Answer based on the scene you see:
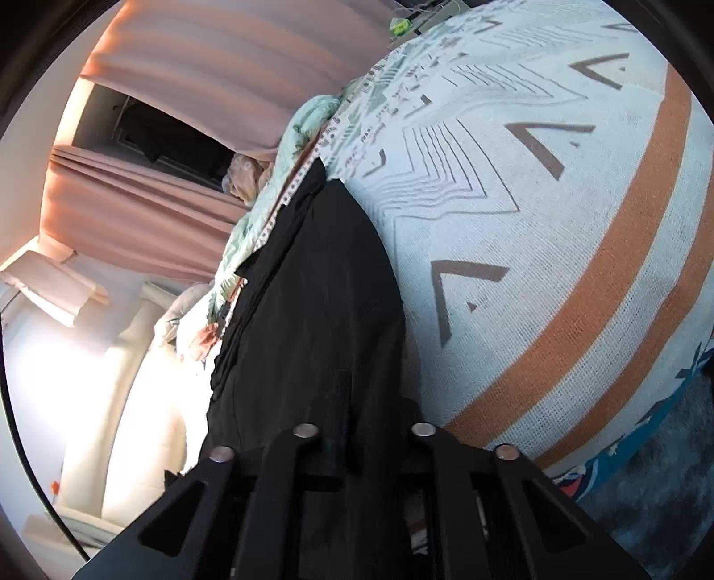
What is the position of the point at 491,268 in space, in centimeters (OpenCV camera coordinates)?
(4.9, -1.4, 9.4)

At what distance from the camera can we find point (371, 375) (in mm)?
108

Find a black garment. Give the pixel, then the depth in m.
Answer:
(313, 304), 0.198 m

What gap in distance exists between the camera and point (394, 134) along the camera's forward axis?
23.1 cm

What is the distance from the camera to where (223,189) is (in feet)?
4.673

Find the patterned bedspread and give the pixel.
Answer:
(558, 232)

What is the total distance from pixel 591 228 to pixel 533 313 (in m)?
0.036

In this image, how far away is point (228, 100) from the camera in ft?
3.420

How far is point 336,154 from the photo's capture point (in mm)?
471

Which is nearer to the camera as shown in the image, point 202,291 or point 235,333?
point 235,333

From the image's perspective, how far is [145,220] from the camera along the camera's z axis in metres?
1.291

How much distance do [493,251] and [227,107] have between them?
5.320 feet

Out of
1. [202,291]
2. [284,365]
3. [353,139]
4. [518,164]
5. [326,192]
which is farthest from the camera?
[202,291]

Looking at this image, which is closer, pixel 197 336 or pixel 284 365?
pixel 284 365

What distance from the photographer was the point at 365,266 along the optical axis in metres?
0.153

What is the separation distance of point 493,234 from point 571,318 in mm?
48

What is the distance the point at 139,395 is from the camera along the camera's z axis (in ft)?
3.272

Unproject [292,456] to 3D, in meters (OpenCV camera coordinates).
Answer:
(-0.018, 0.040, 0.064)

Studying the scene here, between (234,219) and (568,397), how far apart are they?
172.4cm
